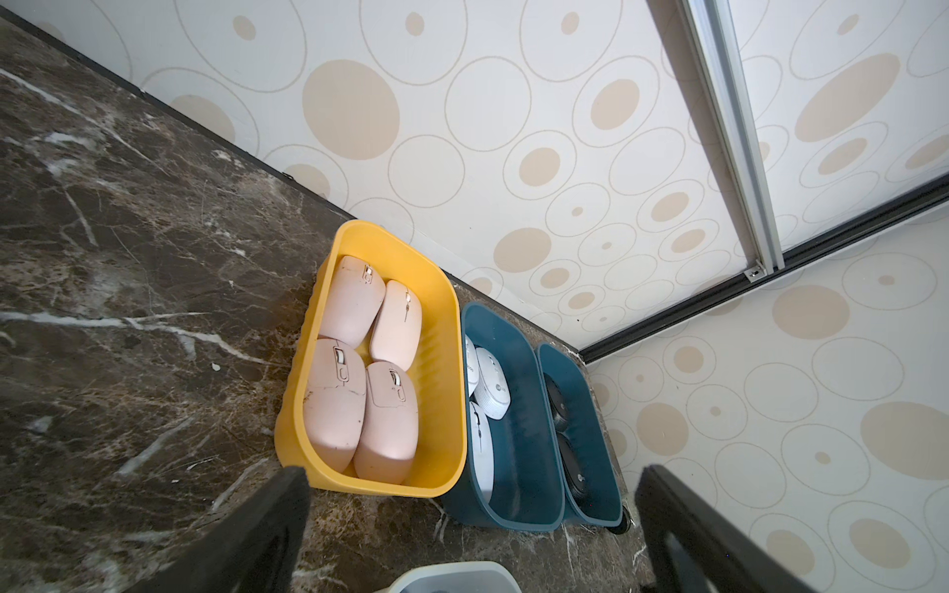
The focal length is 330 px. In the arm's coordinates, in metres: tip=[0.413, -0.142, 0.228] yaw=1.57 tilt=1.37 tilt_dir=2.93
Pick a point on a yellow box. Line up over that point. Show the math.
Yellow box: pixel (436, 371)
Where the gripper would land: (208, 579)
Error right in the picture: about 0.130 m
Error up in the picture: about 0.185 m
Picture right, in the arm's axes = (cos(yaw), sin(yaw)) = (cos(1.57), sin(1.57)) = (0.001, 1.000)
Picture up, in the arm's axes = (-sin(yaw), cos(yaw)) = (-1.000, 0.001)
Move = error right * picture right + error up * picture up = 0.130 * (0.001, 1.000) + 0.185 * (-1.000, 0.001) = (-0.185, 0.130) m
Goal = tip + move = (0.413, -0.142) + (-0.185, 0.130) = (0.228, -0.012) m
Distance to move = sqrt((-0.185)^2 + 0.130^2) = 0.226 m
Lined up to begin with (within 0.02 m)? 0.226 >= 0.02, so no
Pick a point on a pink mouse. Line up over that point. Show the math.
Pink mouse: pixel (383, 458)
Where the gripper would land: (208, 579)
Error right in the picture: about 0.086 m
Error up in the picture: about 0.084 m
Picture right, in the arm's axes = (cos(yaw), sin(yaw)) = (cos(1.57), sin(1.57)) = (0.001, 1.000)
Picture up, in the arm's axes = (-sin(yaw), cos(yaw)) = (-1.000, 0.001)
Move = error right * picture right + error up * picture up = 0.086 * (0.001, 1.000) + 0.084 * (-1.000, 0.001) = (-0.084, 0.086) m
Goal = tip + move = (0.413, -0.142) + (-0.084, 0.086) = (0.329, -0.056) m
Distance to move = sqrt((-0.084)^2 + 0.086^2) = 0.120 m
Lined up to begin with (within 0.02 m)? 0.120 >= 0.02, so no
